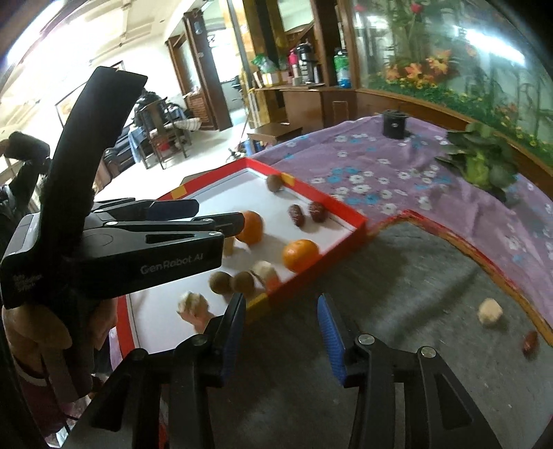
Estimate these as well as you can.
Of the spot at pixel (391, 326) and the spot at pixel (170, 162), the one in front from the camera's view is the spot at pixel (391, 326).
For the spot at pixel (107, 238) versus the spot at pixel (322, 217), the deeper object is the spot at pixel (322, 217).
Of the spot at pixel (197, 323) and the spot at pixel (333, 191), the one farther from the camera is the spot at pixel (333, 191).
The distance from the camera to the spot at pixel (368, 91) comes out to 100.8 centimeters.
